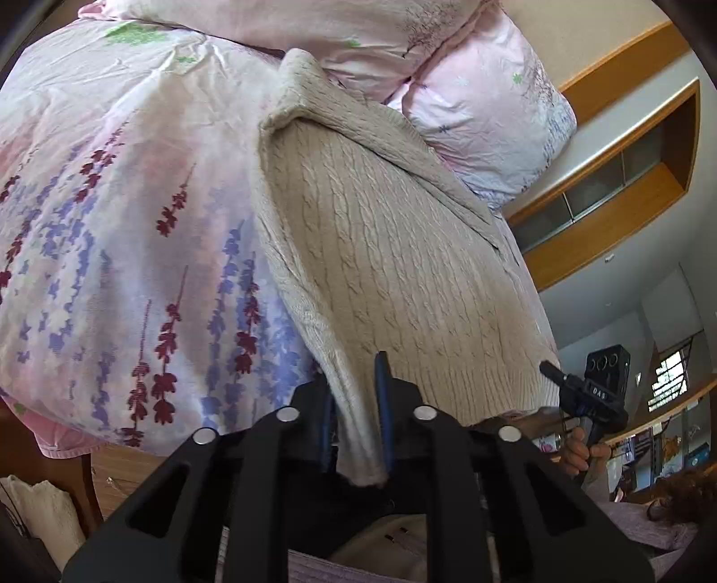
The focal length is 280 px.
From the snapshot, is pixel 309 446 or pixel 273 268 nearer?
pixel 309 446

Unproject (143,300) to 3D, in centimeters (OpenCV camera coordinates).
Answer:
(-8.0, 0.2, 8.1)

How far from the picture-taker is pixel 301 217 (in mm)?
159

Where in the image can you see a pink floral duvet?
(112, 233)

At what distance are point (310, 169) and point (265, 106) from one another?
0.284 feet

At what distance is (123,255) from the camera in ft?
0.257

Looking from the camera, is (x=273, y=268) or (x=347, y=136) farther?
(x=347, y=136)

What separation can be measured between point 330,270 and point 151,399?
4.52 inches

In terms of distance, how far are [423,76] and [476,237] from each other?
1.054 feet

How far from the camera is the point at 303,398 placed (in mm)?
90

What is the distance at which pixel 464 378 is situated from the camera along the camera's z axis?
0.666ft

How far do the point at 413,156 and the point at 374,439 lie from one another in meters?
0.335

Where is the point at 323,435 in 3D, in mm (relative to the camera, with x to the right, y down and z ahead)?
(-10, 41, 73)

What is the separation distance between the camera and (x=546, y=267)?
140.0cm

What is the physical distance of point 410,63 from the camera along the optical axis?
33.9 centimetres

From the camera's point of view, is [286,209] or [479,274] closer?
[286,209]

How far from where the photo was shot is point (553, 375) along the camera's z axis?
303mm

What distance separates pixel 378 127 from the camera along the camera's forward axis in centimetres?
29.4
